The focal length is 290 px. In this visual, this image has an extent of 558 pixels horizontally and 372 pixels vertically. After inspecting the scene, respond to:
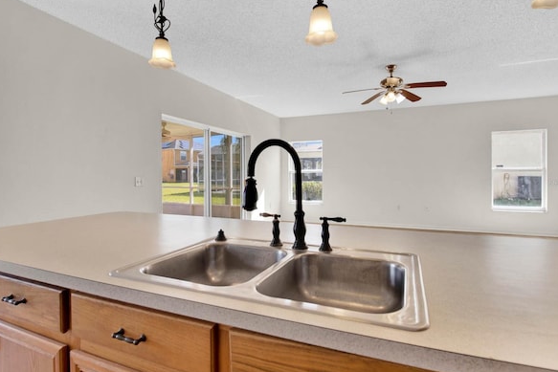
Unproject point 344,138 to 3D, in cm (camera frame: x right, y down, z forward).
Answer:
(151, -111, 672)

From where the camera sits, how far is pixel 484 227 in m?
5.73

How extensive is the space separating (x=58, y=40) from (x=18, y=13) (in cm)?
31

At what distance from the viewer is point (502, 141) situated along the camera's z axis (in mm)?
5671

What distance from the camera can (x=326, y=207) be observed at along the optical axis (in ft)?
22.8

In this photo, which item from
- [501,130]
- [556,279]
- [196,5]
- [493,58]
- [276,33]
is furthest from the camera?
[501,130]

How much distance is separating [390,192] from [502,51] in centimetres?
355

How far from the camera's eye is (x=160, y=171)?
3685 millimetres

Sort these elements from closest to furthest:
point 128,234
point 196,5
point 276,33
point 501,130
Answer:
point 128,234, point 196,5, point 276,33, point 501,130

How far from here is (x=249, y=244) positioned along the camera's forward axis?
3.83 ft

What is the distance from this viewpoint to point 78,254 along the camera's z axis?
3.35 ft

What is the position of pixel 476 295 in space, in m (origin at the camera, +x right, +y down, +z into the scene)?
(0.46, 0.25, 0.68)

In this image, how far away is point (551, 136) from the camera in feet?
17.3

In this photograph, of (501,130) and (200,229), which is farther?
(501,130)

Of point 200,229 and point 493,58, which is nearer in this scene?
point 200,229

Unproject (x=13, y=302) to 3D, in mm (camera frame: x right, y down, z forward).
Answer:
(-838, 369, 923)

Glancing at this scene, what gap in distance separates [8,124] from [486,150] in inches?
279

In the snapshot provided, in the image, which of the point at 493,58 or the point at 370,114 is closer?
the point at 493,58

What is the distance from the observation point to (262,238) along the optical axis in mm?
1263

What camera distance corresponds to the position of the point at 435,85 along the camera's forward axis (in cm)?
349

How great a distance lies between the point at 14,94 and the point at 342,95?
14.3 ft

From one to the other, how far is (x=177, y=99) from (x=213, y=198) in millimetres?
1730

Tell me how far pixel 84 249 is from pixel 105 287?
17.1 inches
